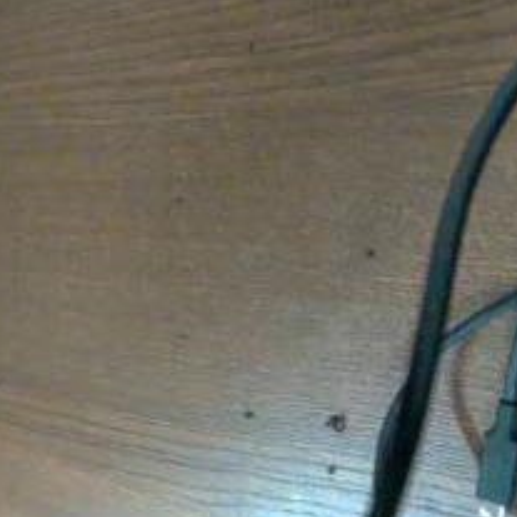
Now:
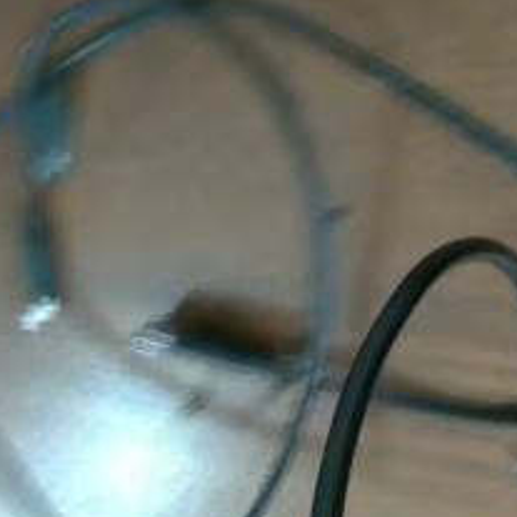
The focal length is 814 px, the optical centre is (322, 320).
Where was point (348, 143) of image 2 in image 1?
out of view
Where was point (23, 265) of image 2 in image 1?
[467, 447]
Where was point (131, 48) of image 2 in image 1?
out of view
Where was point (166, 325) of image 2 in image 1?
out of view
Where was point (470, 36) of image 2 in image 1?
out of view
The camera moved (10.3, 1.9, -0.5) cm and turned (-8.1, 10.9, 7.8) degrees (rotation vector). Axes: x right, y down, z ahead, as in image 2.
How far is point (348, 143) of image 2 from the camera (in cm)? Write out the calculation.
In image 1: out of view, so can't triangulate
Depth ≈ 20.9 cm
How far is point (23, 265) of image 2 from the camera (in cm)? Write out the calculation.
In image 1: (467, 447)
Lens distortion: small
Corrected for the turn = (467, 447) rotated by (8.1, -10.9, -7.8) degrees = (318, 320)
Shift in x = 318 - 23 = 295 px
Pixels from centre = 318 - 322 = -4 px
Depth = (focal length · move right - pixels from centre · move ahead) / shift = (814 · 10.3 - (-4) · (-0.5)) / 295 = (8384.2 - 2) / 295 = 8382.2 / 295 = 28.4 cm
